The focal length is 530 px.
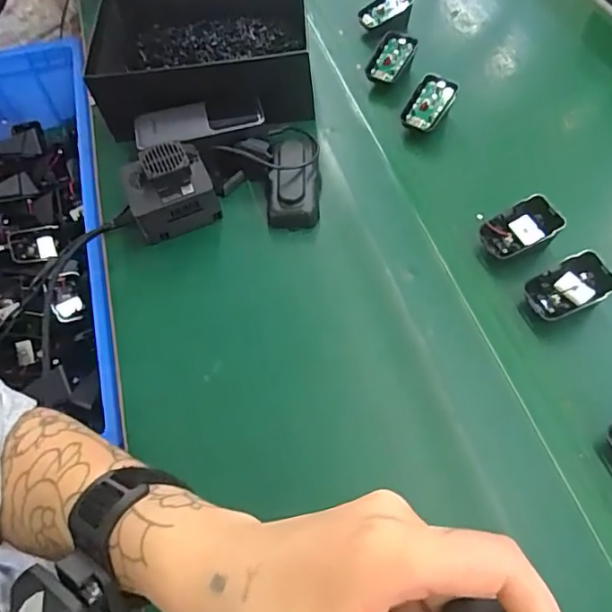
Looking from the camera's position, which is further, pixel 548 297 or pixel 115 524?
pixel 548 297

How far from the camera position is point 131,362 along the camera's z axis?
49.0 cm

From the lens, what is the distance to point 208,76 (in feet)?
1.766

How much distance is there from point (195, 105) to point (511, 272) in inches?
14.08

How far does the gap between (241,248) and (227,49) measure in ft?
0.853

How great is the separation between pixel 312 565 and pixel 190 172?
15.97 inches

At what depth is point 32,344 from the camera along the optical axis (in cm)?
62.6

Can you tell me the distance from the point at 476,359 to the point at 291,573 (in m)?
0.287

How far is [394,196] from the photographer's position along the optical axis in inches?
21.18

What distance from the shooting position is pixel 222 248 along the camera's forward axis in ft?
1.722

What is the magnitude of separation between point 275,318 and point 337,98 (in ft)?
0.968

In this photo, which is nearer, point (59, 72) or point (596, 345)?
point (596, 345)

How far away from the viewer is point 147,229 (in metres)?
0.503

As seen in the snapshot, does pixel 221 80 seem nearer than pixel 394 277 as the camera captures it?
No

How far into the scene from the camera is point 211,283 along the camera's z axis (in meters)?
0.510

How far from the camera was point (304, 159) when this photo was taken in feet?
1.717

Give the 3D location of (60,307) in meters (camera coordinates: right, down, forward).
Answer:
(-0.290, 0.001, 0.649)

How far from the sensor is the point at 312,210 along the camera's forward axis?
0.511 metres

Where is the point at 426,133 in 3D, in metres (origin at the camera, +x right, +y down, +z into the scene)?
(0.136, -0.194, 0.583)

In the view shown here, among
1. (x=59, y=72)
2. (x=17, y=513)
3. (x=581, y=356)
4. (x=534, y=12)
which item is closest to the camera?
(x=17, y=513)

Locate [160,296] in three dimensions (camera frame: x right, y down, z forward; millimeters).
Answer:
(-135, -10, 508)

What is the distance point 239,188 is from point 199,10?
0.276 metres

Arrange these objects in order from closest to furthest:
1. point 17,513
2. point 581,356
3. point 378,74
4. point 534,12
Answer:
point 17,513 → point 581,356 → point 378,74 → point 534,12
